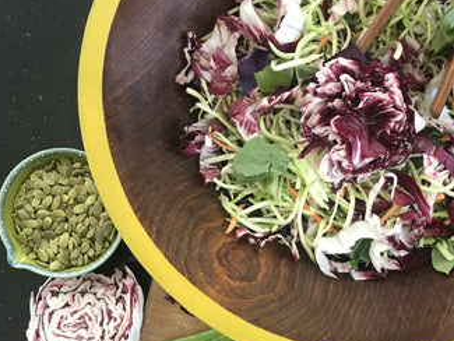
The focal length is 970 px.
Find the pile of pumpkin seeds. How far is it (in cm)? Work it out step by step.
Pixel: (62, 215)
Opposite edges: (52, 158), (71, 269)
Span in the image = √((71 - 52)² + (269 - 158)²) = 113 px
Physical span ≈ 9.7 cm
Depth = focal length · physical span / span in the image = 970 · 9.7 / 113 = 83.3 cm
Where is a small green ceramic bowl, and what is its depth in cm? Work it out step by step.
Pixel: (9, 220)
Opposite edges: (20, 162), (56, 276)
Span in the image = √((56 - 20)² + (276 - 162)²) = 120 px
Physical span ≈ 10.2 cm
Depth = focal length · physical span / span in the image = 970 · 10.2 / 120 = 82.5 cm
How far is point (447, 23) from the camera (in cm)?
71.1
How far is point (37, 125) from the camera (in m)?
0.89
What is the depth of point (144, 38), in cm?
70.9
